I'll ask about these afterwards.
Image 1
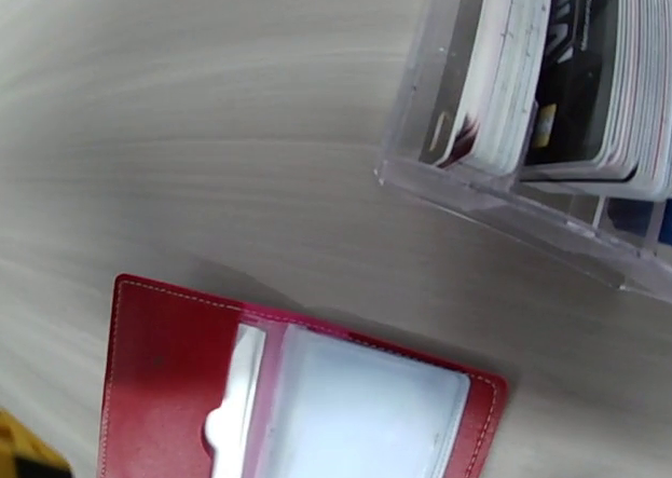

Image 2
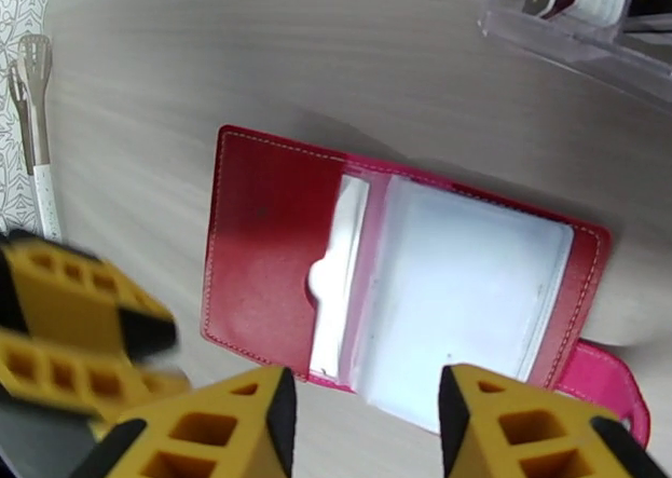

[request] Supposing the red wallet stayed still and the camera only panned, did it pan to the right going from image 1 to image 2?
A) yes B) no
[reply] B)
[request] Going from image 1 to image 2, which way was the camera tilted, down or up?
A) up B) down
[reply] B)
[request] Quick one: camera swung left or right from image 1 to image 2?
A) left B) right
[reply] A)
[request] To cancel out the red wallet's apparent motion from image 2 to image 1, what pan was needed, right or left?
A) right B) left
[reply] B)
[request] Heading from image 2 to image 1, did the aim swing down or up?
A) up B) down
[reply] A)
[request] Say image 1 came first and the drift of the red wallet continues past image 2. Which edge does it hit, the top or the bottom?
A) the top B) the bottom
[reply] A)
